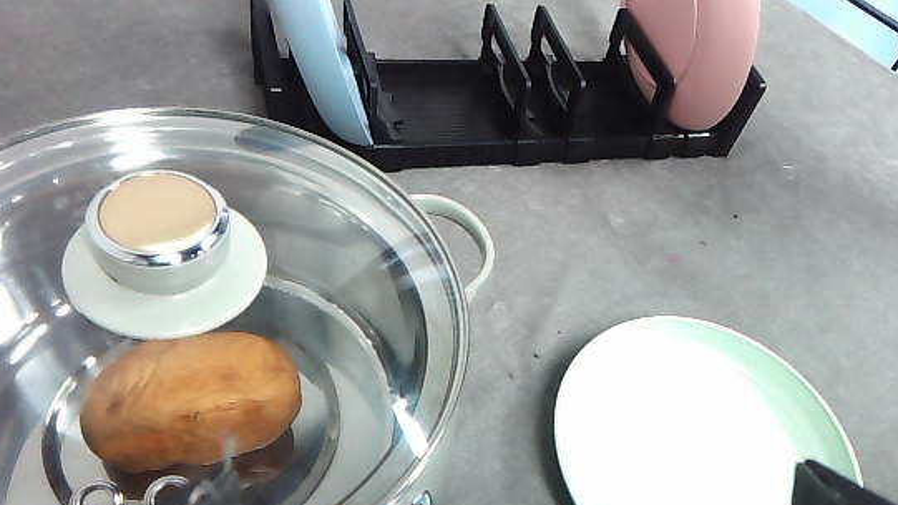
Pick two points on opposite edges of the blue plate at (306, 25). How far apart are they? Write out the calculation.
Actual size ≈ 3.2 cm
Endpoints: (284, 33), (334, 16)
Size in the image = √((334 - 284)² + (33 - 16)²) = 53 px
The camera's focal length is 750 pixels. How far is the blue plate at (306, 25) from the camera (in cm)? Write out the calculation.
Depth = focal length × actual size / size in the image = 750 × 3.2 / 53 = 45.3 cm
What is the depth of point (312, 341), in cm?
44.0
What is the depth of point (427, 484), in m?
0.32
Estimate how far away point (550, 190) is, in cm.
62.4
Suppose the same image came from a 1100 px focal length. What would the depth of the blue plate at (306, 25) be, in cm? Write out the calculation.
Depth = focal length × actual size / size in the image = 1100 × 3.2 / 53 = 66.4 cm
